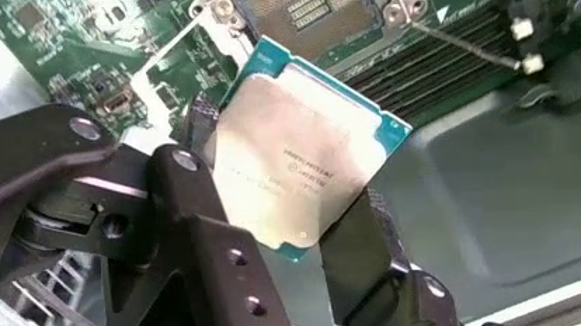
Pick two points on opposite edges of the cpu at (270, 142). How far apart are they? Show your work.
Physical span ≈ 4.3 cm
Opposite edges: (222, 112), (355, 196)
Span in pixels = √((355 - 222)² + (196 - 112)²) = 157 px
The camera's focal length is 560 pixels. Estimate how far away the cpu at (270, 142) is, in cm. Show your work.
Depth = focal length × physical span / span in pixels = 560 × 4.3 / 157 = 15.3 cm
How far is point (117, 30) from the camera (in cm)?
28.4
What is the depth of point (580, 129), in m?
0.250
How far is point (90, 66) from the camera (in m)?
0.296
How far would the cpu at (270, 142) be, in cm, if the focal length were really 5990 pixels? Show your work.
Depth = focal length × physical span / span in pixels = 5990 × 4.3 / 157 = 164.1 cm
